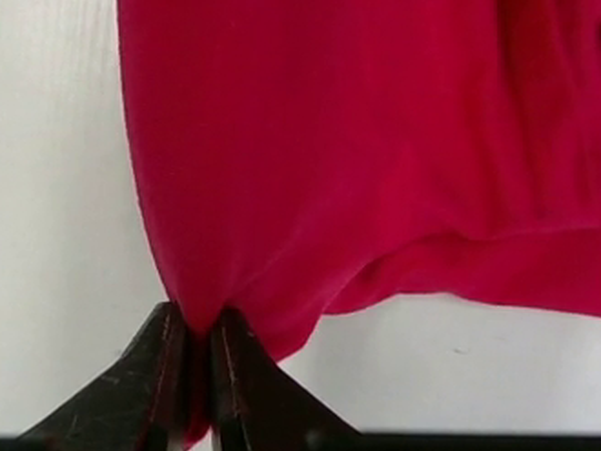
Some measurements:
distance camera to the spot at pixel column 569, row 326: 28.0 cm
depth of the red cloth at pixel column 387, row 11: 22.0 cm
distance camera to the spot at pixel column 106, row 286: 27.7 cm
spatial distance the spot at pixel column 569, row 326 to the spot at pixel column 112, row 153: 18.1 cm
